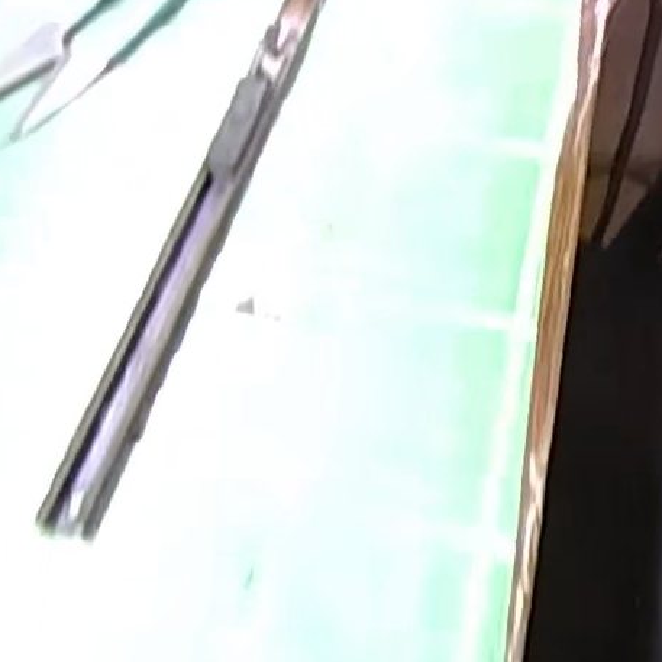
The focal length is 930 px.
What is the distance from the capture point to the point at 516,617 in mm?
177

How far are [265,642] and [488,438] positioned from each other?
5.9 centimetres

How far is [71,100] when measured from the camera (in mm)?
240

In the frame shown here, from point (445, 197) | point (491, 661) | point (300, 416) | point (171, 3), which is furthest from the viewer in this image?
point (171, 3)

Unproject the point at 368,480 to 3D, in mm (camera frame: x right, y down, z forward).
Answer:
(8, 30, 190)

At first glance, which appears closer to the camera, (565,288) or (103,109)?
(565,288)

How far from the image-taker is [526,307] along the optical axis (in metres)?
0.204

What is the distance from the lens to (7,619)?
0.605 feet

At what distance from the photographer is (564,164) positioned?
0.730 feet

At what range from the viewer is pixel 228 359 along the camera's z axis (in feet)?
0.665

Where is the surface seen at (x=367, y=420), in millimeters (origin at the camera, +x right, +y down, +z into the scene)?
(8, 19, 195)

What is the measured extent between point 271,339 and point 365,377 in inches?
0.88

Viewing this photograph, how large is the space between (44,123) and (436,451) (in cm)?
13.0

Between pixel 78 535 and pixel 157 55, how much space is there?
0.126 metres

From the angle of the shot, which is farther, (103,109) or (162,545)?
(103,109)

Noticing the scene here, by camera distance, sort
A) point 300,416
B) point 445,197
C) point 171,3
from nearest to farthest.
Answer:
point 300,416
point 445,197
point 171,3

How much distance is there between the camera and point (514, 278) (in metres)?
0.208

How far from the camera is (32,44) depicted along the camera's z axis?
9.76 inches

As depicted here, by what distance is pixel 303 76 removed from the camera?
238mm

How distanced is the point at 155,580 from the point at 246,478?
2.6 cm

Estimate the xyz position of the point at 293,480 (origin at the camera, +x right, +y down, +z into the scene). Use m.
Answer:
(-0.008, 0.030, 0.190)

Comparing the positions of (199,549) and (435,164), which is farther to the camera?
(435,164)
